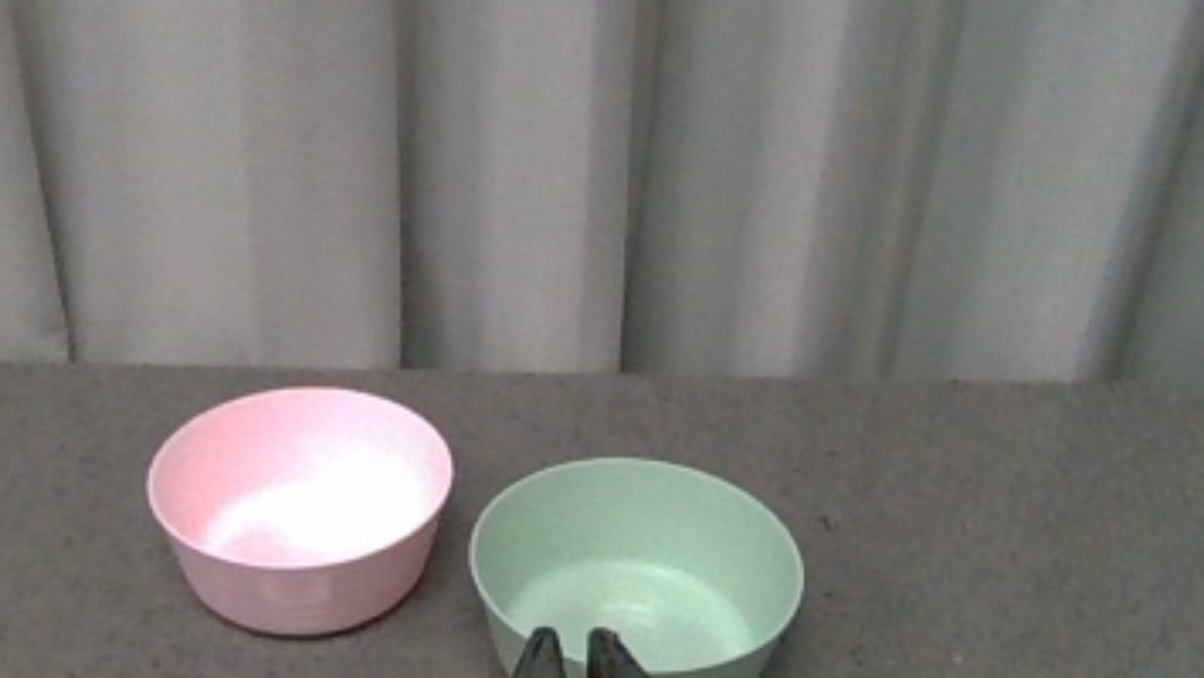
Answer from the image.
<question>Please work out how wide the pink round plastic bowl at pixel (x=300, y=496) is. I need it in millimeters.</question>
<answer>about 119 mm</answer>
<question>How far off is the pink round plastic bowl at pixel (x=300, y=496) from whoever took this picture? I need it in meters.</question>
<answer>about 0.587 m</answer>
